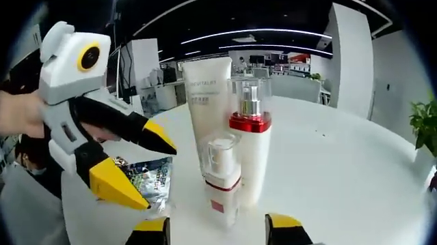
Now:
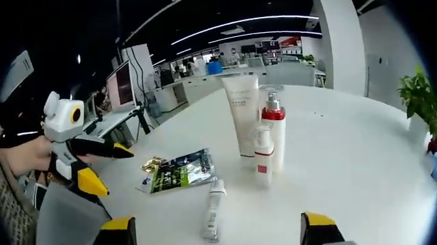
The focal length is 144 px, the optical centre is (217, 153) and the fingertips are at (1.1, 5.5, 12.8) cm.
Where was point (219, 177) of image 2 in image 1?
[170, 199]
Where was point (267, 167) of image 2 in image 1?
[225, 205]
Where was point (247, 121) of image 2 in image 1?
[209, 129]
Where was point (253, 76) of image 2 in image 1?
[225, 61]
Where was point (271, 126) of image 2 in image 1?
[237, 140]
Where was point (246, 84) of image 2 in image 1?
[212, 72]
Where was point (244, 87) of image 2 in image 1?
[209, 75]
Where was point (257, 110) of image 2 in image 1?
[225, 113]
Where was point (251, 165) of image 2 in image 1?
[208, 194]
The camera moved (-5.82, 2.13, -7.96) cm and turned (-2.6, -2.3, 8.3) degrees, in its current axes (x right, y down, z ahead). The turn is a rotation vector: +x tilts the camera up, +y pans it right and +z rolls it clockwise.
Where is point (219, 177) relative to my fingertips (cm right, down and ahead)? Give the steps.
In image 1: (170, 199)
Lens distortion: small
Without the rotation = (170, 199) rotated by (2.6, 2.3, -8.3) degrees = (183, 197)
Parallax in x = 183 - 219 = -36 px
Pixels from centre = 183 - 217 = -34 px
Depth = (focal length * move right - pixels from centre * move ahead) / parallax = (144 * (-5.82) - (-34) * (-7.96)) / (-36) = (-838.08 - 270.64) / (-36) = -1108.72 / (-36) = 30.8 cm
Right of the camera ~ 0.3 cm
Down from the camera ~ 5.3 cm
From the fingertips = (right, down, depth) - fingertips = (0.3, 5.3, 30.8) - (1.1, 5.5, 12.8) = (-0.8, -0.2, 18.0) cm
Would closing now pinch that exact spot? no
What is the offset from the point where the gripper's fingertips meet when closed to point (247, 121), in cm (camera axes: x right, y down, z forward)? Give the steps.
In image 1: (209, 129)
Lens distortion: small
Without the rotation = (209, 129) rotated by (2.6, 2.3, -8.3) degrees = (211, 123)
Parallax in x = 211 - 247 = -36 px
Pixels from centre = 211 - 217 = -6 px
Depth = (focal length * move right - pixels from centre * move ahead) / parallax = (144 * (-5.82) - (-6) * (-7.96)) / (-36) = (-838.08 - 47.76) / (-36) = -885.84 / (-36) = 24.6 cm
Right of the camera ~ 5.3 cm
Down from the camera ~ -5.6 cm
From the fingertips = (right, down, depth) - fingertips = (5.3, -5.6, 24.6) - (1.1, 5.5, 12.8) = (4.2, -11.1, 11.8) cm
Would closing now pinch that exact spot? no
